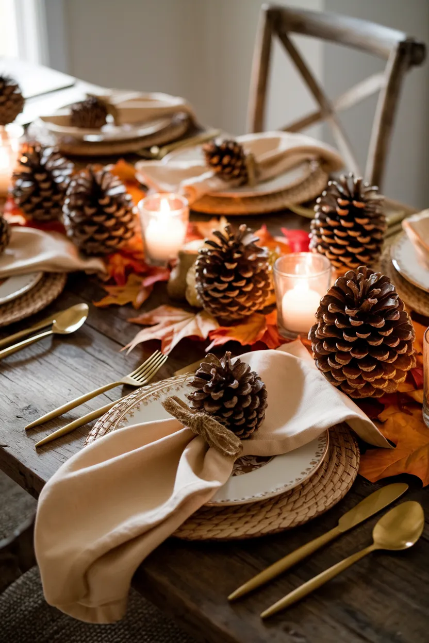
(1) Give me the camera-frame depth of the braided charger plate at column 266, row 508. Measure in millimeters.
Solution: 1175 millimeters
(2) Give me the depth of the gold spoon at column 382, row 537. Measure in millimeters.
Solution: 1143 millimeters
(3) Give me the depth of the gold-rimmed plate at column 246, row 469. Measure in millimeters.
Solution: 1221 millimeters
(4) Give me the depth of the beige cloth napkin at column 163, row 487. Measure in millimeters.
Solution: 1194 millimeters
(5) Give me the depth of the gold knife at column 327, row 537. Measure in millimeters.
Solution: 1144 millimeters
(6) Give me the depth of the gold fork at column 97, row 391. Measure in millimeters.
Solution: 1382 millimeters
